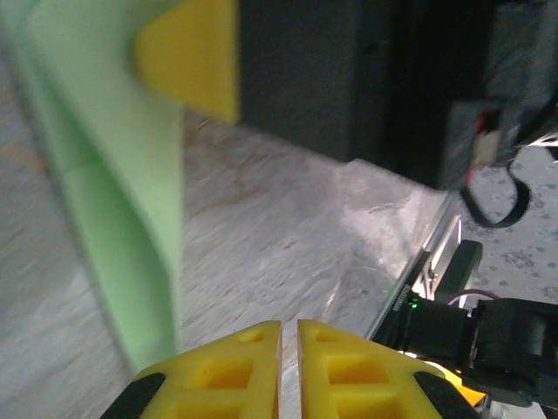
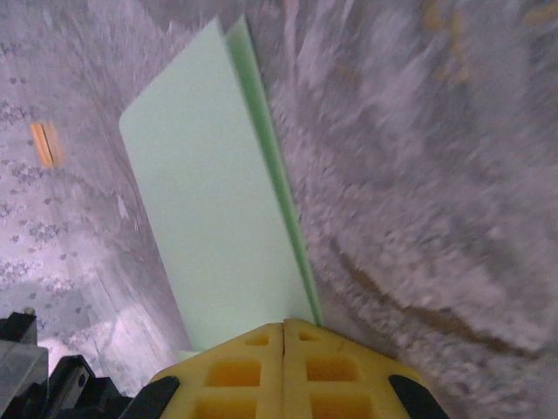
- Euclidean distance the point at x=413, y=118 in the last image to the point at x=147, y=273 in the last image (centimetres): 20
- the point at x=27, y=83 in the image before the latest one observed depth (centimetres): 9
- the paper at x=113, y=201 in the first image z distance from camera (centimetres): 11
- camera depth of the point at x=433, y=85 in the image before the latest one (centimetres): 9
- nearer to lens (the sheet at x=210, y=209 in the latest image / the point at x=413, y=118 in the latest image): point at x=413, y=118 in the latest image
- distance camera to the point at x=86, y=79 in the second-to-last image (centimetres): 10
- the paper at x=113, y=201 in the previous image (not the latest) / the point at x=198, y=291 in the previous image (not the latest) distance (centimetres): 5
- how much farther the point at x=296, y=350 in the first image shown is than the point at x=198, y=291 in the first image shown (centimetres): 7
